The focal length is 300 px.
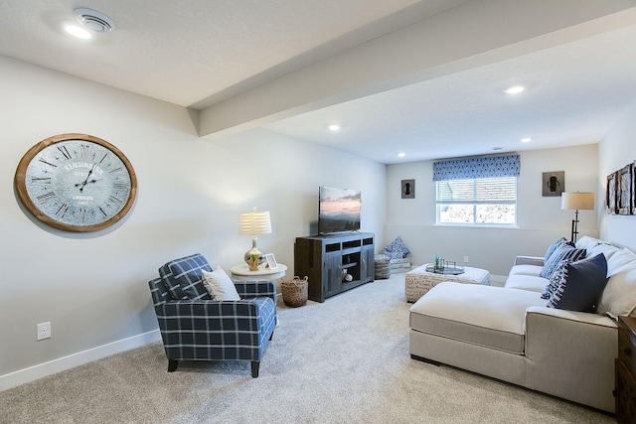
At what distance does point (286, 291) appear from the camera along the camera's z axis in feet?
12.8

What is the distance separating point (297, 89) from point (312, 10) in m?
0.72

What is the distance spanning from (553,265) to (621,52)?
7.08 ft

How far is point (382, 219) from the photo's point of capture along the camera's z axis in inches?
264

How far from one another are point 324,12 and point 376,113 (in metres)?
1.77

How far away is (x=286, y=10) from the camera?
163 centimetres

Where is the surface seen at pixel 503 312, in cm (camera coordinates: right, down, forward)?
(140, 76, 228)

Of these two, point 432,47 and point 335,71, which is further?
point 335,71

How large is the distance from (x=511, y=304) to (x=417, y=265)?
3.97 metres

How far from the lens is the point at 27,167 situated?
86.7 inches

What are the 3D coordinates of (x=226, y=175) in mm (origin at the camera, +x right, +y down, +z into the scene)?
(-1080, -432, 3545)

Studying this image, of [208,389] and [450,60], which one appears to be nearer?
[450,60]

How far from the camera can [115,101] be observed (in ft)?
8.75

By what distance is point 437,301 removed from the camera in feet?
8.40

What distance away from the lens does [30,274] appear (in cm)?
225

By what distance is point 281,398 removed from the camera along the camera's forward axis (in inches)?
78.7

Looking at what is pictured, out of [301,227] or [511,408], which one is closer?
[511,408]

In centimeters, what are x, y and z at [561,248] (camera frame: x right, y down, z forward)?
(279, 42, 346)

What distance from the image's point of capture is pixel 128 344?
2.75m

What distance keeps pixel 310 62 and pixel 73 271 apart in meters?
2.50

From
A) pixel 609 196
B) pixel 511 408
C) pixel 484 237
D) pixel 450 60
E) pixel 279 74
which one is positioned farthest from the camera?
pixel 484 237

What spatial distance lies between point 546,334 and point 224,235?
10.0ft

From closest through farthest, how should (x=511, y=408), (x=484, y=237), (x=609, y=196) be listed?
1. (x=511, y=408)
2. (x=609, y=196)
3. (x=484, y=237)
